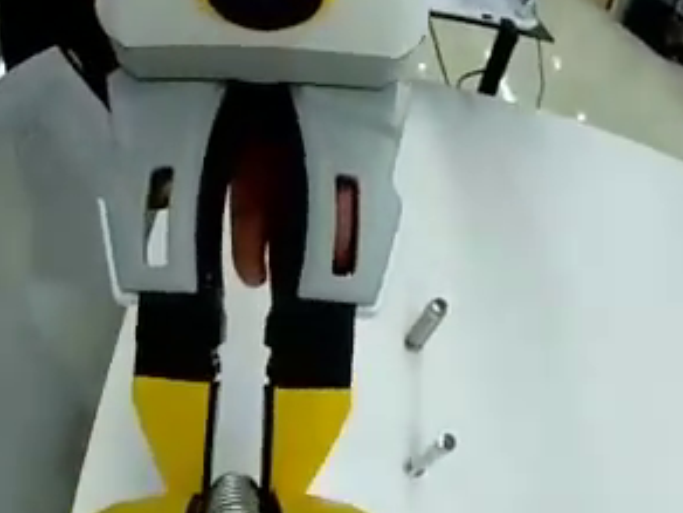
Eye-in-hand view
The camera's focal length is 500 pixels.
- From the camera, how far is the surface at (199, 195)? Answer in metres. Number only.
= 0.125
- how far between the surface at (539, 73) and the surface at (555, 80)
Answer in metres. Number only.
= 0.105
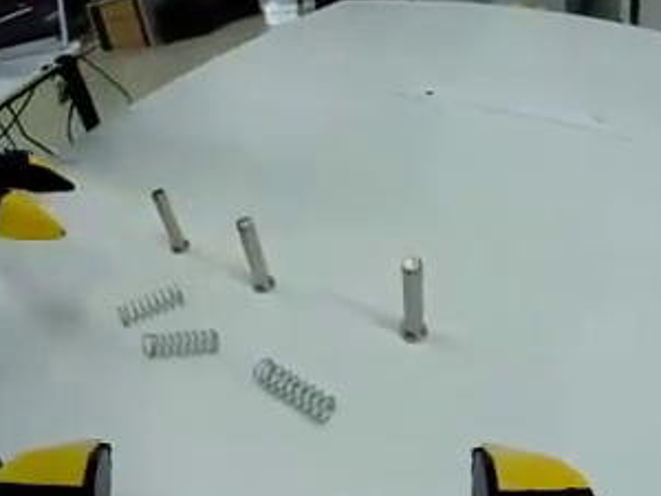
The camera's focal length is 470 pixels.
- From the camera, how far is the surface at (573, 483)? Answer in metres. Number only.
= 0.081
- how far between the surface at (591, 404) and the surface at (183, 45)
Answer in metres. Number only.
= 4.964
